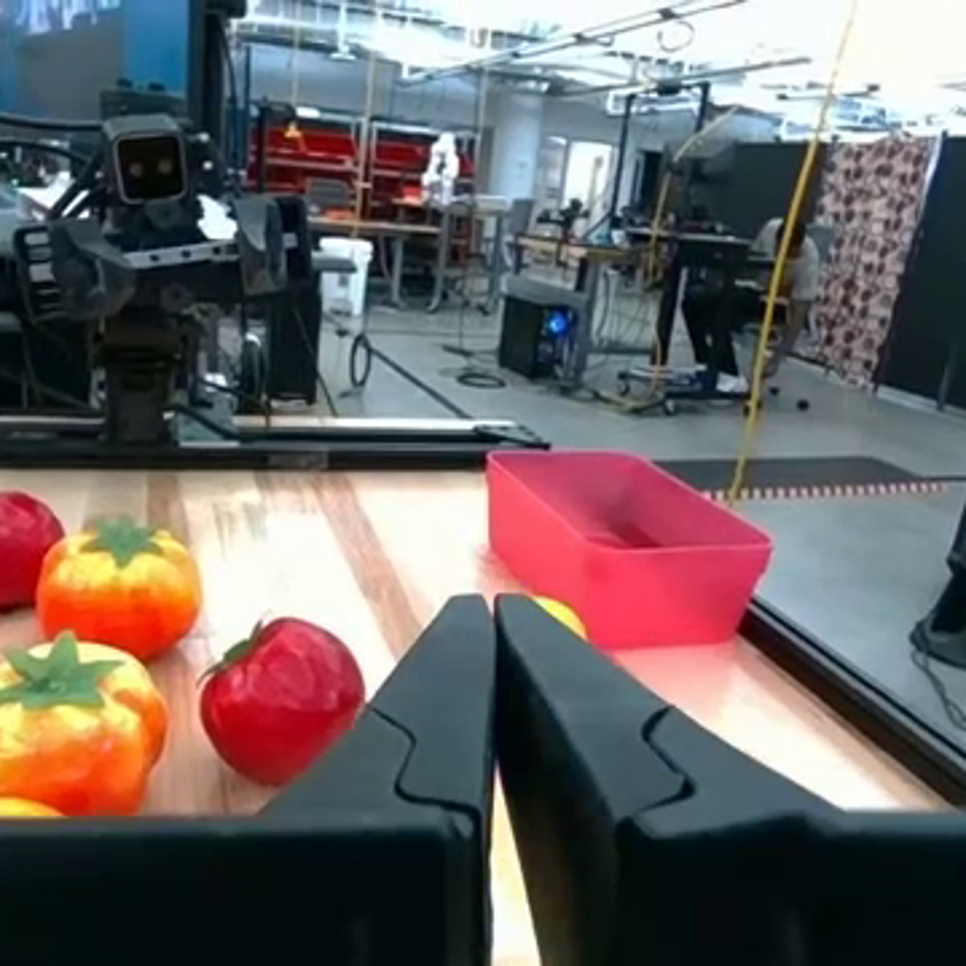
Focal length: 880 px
Operator: As pictured, is the red bin near column 645, row 567 to the left or the right of the gripper fingers?
Robot: right
Operator: Is a 50 centimetres forward movement of the gripper going to overshoot the red bin near column 645, row 567 with the fingertips?
Robot: yes
